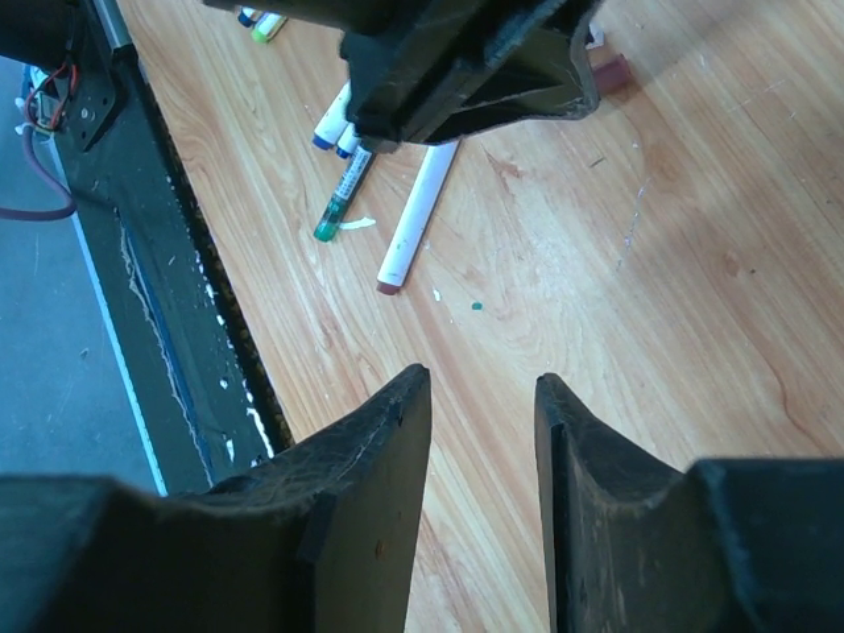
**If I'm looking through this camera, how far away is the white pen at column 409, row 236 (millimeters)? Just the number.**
288

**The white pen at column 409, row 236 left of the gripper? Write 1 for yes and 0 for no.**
1

